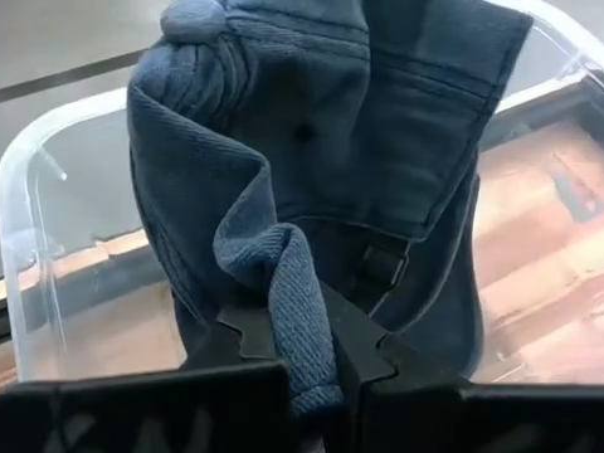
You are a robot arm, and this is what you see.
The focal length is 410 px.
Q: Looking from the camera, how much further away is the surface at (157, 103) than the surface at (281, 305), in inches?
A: 1.0 in.
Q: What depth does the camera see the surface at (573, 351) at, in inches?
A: 11.0 in.
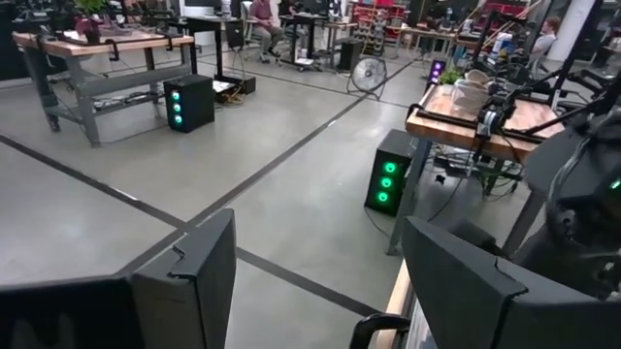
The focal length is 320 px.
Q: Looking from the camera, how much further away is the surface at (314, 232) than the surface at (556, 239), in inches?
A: 69.5 in.
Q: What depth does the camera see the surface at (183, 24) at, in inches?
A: 130.8 in.
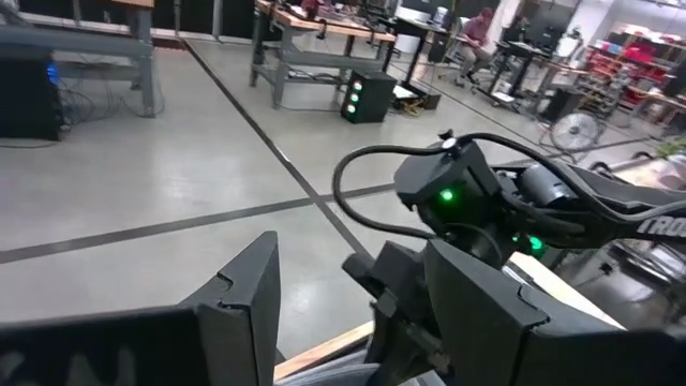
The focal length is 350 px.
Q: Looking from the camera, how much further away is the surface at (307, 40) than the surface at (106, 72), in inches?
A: 46.5 in.
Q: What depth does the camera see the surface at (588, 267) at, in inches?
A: 90.5 in.
